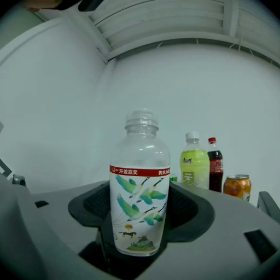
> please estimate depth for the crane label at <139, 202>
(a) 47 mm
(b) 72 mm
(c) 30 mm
b
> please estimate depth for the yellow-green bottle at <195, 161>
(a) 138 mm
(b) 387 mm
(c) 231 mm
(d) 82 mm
a
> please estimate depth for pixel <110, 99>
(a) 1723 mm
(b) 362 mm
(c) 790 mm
c
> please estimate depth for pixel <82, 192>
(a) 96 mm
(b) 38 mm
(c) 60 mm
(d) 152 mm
c
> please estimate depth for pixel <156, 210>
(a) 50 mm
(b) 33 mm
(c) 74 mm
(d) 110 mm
c
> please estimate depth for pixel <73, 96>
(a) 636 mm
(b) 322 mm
a
